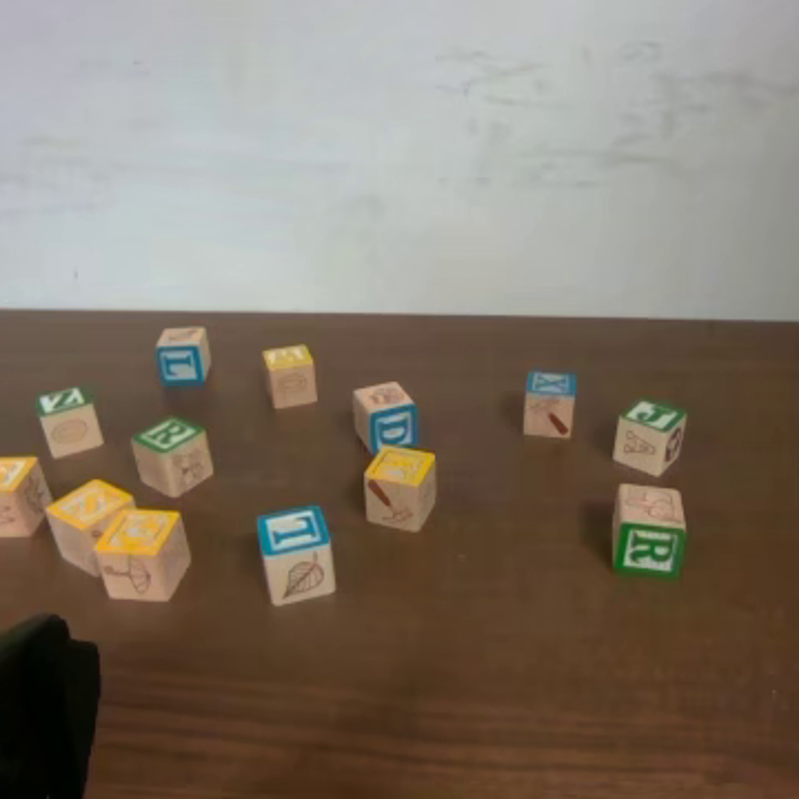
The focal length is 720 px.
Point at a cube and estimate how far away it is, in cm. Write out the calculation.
Pixel: (140, 551)
Endpoints: (96, 554), (189, 554)
Size in pixels = 189 - 96 = 93 px
Actual size ≈ 4.1 cm
Depth = focal length * actual size / size in pixels = 720 * 4.1 / 93 = 31.7 cm
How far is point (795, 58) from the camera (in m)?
0.519
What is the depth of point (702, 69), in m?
0.528
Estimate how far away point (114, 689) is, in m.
0.294
